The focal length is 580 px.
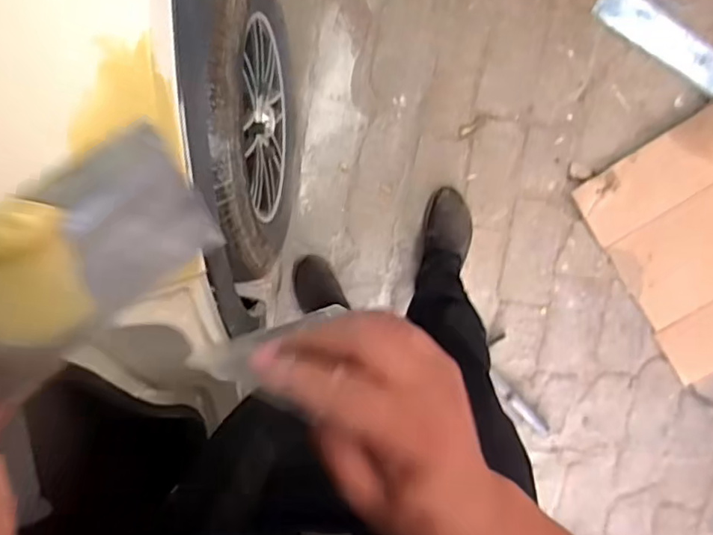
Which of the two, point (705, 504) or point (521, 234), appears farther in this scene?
point (705, 504)

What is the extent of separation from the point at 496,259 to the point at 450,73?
0.424m

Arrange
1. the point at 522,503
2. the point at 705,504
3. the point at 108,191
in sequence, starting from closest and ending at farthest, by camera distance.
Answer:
the point at 108,191, the point at 522,503, the point at 705,504

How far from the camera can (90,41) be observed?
465 millimetres

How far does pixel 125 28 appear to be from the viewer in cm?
49.7

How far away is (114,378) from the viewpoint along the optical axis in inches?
29.21

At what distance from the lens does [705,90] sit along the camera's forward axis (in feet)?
3.933

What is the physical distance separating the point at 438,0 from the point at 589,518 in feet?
4.175

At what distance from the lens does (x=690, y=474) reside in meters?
1.417

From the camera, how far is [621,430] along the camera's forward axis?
1.385m

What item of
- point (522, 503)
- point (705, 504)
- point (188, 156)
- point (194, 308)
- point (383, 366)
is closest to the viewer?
point (383, 366)

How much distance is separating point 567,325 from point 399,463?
1.148m

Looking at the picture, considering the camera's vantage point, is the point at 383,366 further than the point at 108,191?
Yes

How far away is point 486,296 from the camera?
52.55 inches

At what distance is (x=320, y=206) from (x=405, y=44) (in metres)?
0.395

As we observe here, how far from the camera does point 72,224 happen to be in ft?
0.793

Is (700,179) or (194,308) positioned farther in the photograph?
(700,179)

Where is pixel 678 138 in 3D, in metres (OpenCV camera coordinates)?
(0.712, -0.285, 1.234)

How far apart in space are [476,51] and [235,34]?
2.031ft

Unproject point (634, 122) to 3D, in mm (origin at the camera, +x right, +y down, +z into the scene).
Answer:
(609, -318, 1223)

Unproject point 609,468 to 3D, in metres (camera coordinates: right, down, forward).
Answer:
(0.623, 0.491, 1.416)

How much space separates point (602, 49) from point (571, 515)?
110.4cm

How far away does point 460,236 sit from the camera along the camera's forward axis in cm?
126.1
